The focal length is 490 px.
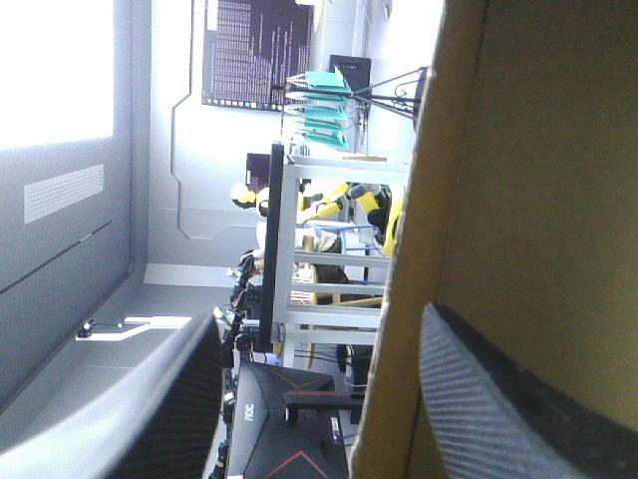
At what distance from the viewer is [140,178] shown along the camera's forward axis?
3.665m

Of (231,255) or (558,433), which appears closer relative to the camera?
(558,433)

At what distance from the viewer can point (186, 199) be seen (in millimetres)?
3890

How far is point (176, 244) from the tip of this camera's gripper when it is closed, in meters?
3.996

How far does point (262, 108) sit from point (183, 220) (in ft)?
3.545

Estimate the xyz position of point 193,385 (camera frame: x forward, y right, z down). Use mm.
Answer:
(96, -23, 33)

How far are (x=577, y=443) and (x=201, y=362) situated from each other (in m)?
0.068

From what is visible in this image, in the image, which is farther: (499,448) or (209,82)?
(209,82)

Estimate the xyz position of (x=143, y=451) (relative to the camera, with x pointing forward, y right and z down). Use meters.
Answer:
(0.071, -0.024, 0.034)

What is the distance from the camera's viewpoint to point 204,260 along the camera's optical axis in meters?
4.020

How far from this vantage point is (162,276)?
13.069ft

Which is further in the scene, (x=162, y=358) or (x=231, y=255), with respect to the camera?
(x=231, y=255)

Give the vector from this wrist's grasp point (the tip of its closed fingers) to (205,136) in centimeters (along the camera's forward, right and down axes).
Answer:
(369.6, -84.3, -64.2)

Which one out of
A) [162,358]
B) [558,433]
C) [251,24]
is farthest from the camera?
[251,24]

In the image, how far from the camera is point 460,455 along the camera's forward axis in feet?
0.307

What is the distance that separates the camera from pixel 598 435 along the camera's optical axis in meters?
0.067

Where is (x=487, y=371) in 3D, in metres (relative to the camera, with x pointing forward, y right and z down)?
(0.085, 0.030, 0.027)

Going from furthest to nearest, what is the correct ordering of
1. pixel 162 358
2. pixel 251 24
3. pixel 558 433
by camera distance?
pixel 251 24 → pixel 162 358 → pixel 558 433

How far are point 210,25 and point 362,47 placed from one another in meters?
1.177

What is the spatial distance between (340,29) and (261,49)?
64.7 cm

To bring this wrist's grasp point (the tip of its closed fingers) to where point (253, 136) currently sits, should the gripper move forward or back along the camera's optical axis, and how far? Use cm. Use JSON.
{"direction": "forward", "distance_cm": 376.1}

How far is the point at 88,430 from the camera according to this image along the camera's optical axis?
0.071m

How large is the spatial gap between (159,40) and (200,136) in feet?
2.414

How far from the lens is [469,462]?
0.088 metres

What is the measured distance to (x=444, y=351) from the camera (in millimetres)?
99

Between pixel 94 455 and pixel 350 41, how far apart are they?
4107mm

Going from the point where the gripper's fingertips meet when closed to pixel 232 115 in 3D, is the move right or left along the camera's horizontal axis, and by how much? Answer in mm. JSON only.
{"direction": "left", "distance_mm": 636}
